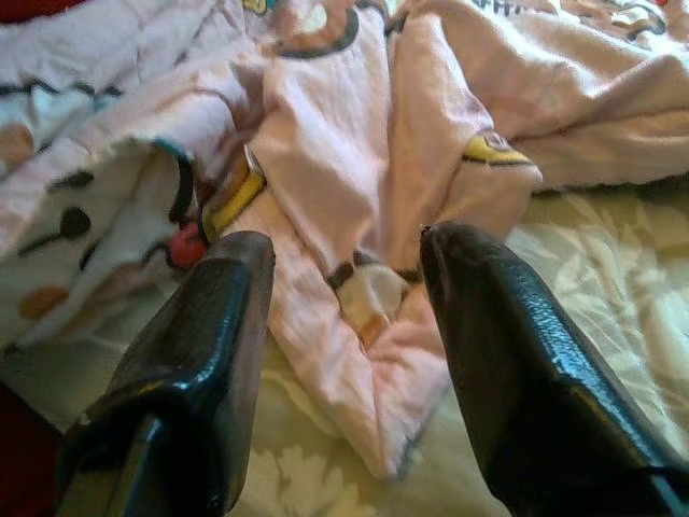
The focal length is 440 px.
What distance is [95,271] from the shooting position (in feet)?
0.824

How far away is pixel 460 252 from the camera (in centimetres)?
8.1

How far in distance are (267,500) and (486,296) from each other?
0.223 m

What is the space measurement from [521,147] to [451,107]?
7.5 cm

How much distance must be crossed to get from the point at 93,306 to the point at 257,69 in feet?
0.645

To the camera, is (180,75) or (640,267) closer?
(640,267)

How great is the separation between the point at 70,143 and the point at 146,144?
17.1 cm

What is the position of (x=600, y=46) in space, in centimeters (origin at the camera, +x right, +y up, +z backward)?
(19.3, 15.2, -31.7)

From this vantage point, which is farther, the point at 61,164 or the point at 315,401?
the point at 61,164

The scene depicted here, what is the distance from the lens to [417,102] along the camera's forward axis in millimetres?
298

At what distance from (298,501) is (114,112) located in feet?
1.113

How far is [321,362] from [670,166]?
11.19 inches

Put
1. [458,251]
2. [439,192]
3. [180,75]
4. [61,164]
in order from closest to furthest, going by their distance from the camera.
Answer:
[458,251], [439,192], [61,164], [180,75]

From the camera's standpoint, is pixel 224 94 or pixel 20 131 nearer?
pixel 224 94

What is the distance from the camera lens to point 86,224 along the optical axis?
0.778 feet

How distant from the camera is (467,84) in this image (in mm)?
323

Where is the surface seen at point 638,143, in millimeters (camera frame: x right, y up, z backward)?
(213, 77, -306)

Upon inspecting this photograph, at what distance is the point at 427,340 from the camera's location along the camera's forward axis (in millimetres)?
246

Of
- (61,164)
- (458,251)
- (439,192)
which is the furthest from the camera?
(61,164)

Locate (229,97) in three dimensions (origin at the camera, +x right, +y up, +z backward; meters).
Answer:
(-0.075, 0.104, -0.290)

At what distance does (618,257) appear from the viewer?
30.1cm

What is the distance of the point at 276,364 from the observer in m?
0.254

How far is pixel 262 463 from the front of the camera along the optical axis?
0.240 m
